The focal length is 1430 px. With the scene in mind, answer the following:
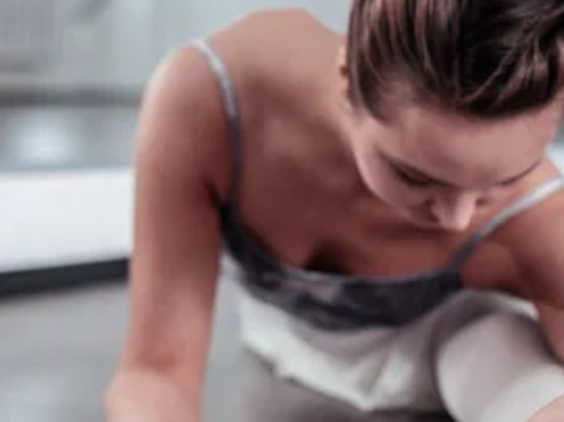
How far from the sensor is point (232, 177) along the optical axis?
1.20 meters

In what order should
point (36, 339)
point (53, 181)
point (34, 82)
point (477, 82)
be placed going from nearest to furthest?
point (477, 82) < point (36, 339) < point (53, 181) < point (34, 82)

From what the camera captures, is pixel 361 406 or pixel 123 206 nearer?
pixel 361 406

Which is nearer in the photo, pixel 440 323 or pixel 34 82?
pixel 440 323

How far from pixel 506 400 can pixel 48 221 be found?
1222mm

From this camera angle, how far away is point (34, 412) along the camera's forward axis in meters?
1.32

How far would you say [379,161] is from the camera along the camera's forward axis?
93cm

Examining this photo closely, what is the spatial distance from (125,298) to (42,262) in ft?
0.63

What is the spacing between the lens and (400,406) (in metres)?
1.38

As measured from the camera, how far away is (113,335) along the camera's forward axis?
1.75 m

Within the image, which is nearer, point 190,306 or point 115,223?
point 190,306

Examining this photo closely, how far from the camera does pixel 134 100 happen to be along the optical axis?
4297mm

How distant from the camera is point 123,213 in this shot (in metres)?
2.33

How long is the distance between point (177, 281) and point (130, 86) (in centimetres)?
359

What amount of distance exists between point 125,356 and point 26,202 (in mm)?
1042

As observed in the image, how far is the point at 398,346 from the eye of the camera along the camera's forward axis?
1.36 meters

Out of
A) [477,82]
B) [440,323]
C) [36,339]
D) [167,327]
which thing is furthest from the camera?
[36,339]

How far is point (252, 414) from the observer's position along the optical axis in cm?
135

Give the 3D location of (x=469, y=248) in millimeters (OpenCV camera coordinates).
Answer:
(159, 32, 1215)

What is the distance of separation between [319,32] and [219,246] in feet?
0.65

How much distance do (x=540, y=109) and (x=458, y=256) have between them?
366mm

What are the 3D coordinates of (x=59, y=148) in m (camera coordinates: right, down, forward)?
(-0.39, -0.11, 2.52)

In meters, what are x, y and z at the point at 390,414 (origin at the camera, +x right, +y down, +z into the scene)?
(0.10, 0.20, 1.38)
